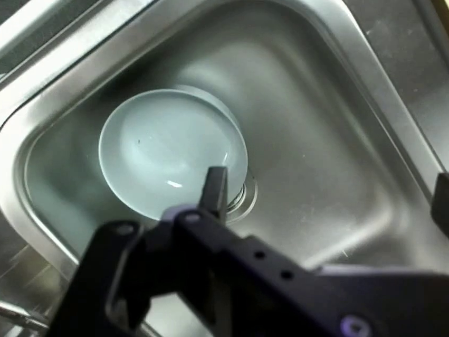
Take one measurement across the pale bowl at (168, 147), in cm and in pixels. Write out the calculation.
Physical size ≈ 18.1 cm
Edge pixels: (99, 161), (244, 143)
Size in the image = √((244 - 99)² + (161 - 143)²) = 146 px
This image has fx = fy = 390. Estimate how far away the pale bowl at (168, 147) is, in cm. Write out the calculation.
Distance = focal length · physical size / size in the image = 390 · 18.1 / 146 = 48.3 cm
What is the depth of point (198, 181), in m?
0.543
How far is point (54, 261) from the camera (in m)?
0.414
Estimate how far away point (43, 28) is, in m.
0.330
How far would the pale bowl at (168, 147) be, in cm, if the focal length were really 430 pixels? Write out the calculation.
Distance = focal length · physical size / size in the image = 430 · 18.1 / 146 = 53.3 cm
